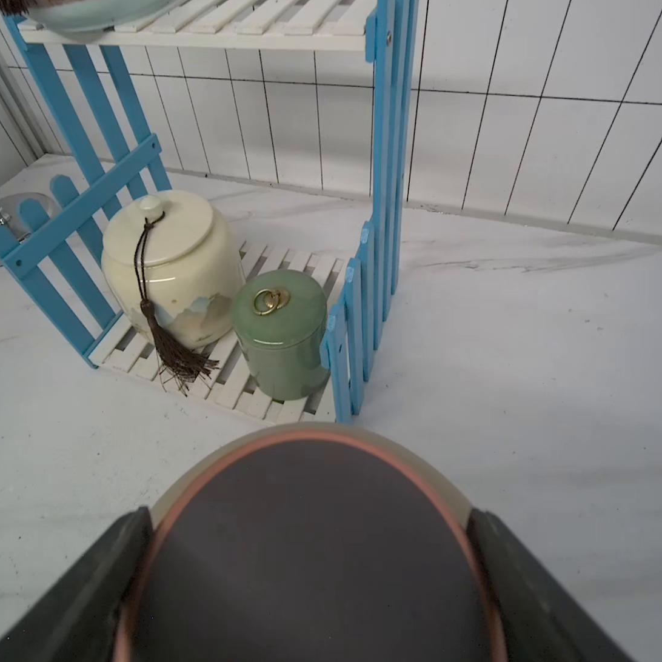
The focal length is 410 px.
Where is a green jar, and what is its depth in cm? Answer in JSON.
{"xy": [277, 308], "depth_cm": 32.7}
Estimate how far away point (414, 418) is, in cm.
37.6
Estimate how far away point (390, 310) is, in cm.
46.3
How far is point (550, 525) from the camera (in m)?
0.31
